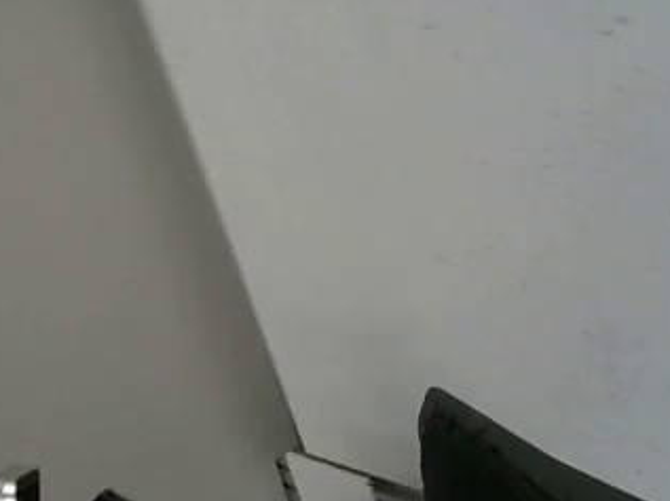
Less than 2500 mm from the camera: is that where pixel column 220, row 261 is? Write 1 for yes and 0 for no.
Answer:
1
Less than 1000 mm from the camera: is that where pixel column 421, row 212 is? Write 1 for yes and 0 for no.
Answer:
1
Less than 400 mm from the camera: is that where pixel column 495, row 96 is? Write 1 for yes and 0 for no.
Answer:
0
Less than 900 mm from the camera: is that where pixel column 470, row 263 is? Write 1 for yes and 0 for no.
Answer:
1
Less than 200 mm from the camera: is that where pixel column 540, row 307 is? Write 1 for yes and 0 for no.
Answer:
0
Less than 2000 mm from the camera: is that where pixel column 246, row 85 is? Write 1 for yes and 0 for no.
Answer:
1
